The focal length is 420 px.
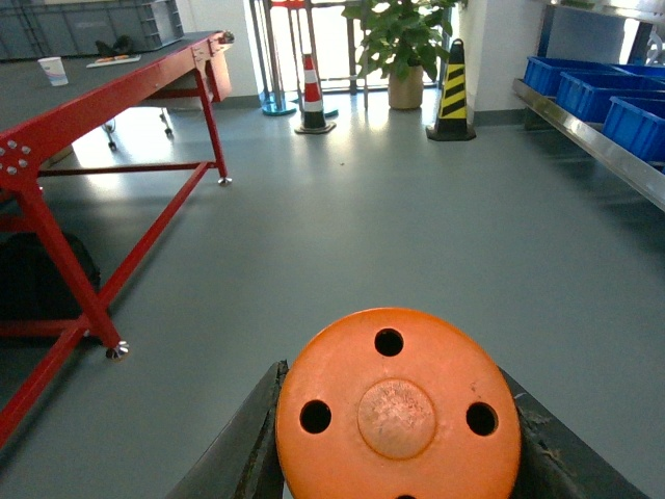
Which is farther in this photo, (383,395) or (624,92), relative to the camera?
(624,92)

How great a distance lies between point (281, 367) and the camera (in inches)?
3.32

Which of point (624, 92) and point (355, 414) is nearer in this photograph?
point (355, 414)

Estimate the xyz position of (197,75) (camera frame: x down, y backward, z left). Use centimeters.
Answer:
(-99.7, -226.2, 76.5)

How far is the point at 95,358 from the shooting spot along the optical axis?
149.7cm

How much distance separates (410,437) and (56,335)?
1.71m

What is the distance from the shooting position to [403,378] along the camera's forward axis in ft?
0.24

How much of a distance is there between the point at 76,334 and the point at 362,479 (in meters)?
1.62

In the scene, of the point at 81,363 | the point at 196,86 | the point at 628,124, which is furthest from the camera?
the point at 196,86

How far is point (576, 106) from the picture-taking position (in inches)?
86.96

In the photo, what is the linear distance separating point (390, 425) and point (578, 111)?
2.59 m

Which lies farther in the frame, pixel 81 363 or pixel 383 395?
pixel 81 363

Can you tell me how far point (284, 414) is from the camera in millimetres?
72

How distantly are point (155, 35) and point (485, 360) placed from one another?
8.179ft

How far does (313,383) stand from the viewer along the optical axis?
7.4 cm

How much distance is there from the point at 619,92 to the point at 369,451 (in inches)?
100.98

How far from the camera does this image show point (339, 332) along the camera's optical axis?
7.9cm

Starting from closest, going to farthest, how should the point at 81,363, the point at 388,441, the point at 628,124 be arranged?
the point at 388,441 < the point at 81,363 < the point at 628,124

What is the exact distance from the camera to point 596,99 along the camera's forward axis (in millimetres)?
2075

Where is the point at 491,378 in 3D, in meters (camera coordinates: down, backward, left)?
(0.022, -0.074, -0.027)

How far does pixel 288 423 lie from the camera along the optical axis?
0.07 metres

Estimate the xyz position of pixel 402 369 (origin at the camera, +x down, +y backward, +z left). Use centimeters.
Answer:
(2.0, -7.3, -1.1)

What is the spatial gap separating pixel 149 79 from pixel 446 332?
6.558 feet
